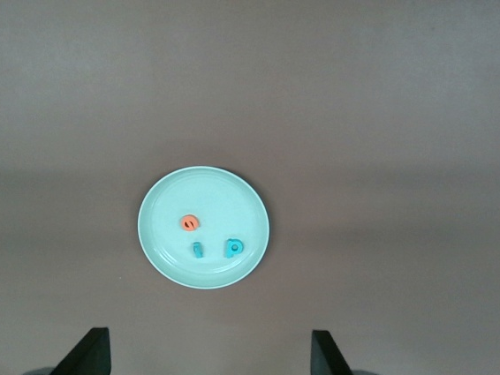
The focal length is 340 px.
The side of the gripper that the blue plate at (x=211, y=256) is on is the left.
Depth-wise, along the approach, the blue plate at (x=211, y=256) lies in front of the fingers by 38.4 centimeters.
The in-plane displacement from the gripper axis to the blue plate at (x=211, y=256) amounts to 2.5 centimeters left and 5.5 centimeters down.
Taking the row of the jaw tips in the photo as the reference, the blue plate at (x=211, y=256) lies above it.
